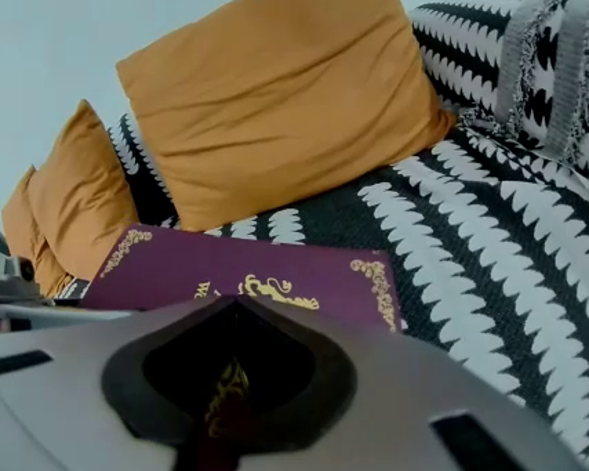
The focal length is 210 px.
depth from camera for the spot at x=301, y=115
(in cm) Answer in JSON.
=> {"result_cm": 25.3}
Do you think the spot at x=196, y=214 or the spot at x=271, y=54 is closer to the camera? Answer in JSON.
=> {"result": "spot at x=271, y=54"}
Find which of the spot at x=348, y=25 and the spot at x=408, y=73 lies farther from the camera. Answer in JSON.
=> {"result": "spot at x=408, y=73"}
